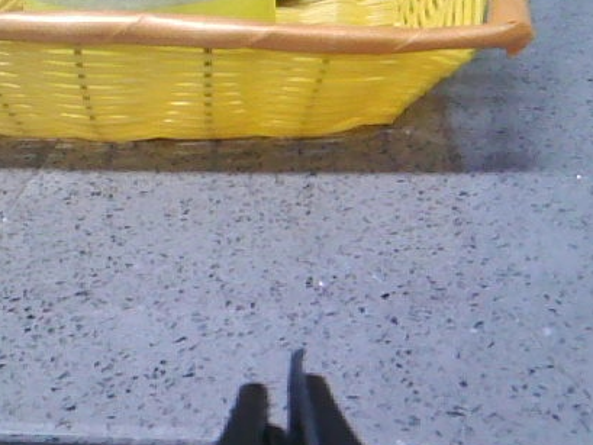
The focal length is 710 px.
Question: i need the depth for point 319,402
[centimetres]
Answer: Maybe 10 centimetres.

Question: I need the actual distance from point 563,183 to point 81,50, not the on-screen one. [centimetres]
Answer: About 18 centimetres apart.

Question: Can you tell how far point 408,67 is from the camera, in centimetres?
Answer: Close to 27 centimetres.

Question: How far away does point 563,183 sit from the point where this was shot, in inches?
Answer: About 11 inches from the camera.

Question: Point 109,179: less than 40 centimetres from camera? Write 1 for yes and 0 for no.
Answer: 1

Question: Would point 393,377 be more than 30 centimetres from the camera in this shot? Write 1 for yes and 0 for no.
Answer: 0

